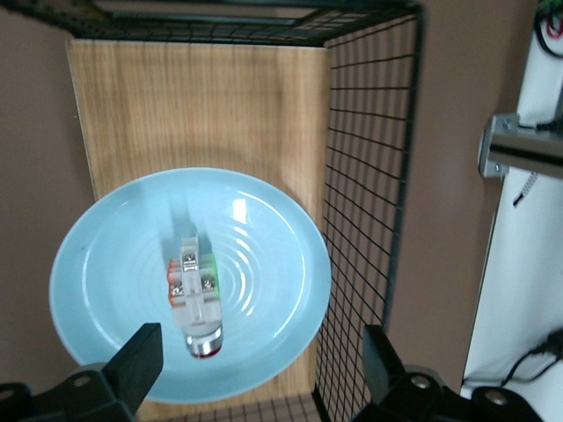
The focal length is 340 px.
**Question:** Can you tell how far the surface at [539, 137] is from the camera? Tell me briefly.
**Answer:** 39.0 cm.

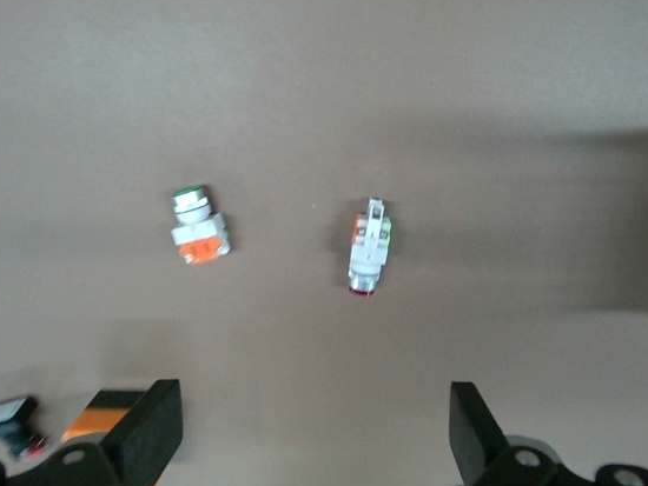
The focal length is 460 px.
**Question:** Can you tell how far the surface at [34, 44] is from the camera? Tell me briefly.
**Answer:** 37.4 cm.

